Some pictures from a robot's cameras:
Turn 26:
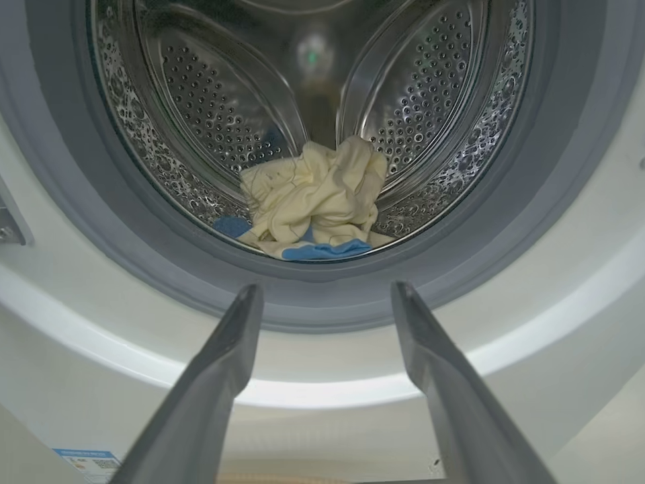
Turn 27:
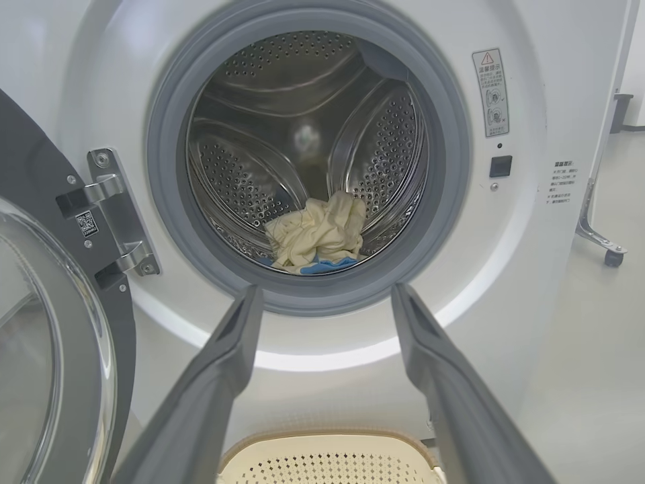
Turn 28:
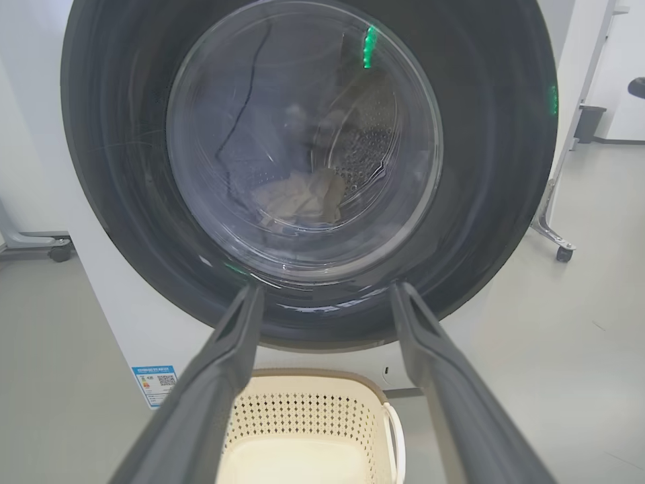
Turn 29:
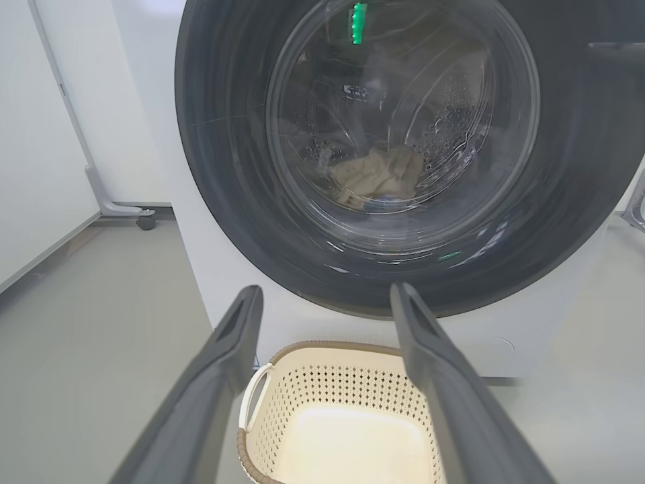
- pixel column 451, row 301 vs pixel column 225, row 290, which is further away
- pixel column 225, row 290
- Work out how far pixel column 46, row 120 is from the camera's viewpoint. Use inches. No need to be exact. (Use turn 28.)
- 14 inches
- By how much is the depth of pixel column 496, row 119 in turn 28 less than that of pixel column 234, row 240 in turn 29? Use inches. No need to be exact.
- 5 inches
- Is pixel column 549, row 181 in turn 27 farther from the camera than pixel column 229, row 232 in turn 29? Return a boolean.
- false
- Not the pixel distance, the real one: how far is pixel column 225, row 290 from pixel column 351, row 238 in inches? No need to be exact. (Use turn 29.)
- 9 inches
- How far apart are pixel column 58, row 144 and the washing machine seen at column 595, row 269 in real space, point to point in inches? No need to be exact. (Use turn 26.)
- 14 inches
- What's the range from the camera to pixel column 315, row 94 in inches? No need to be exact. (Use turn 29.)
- 16 inches
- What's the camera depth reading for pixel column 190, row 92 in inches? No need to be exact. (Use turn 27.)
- 12 inches
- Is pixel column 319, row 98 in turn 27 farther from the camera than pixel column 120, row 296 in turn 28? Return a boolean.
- true
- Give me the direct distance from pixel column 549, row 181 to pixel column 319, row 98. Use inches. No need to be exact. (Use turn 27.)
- 16 inches
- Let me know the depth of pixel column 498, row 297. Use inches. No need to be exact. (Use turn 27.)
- 16 inches
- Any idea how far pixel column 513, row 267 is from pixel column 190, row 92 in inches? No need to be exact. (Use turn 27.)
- 16 inches
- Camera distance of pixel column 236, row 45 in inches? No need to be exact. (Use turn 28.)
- 14 inches
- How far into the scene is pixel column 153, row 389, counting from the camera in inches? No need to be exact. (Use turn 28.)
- 21 inches
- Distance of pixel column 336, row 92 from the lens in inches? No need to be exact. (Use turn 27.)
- 23 inches
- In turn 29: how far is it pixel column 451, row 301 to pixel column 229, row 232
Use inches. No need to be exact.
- 12 inches
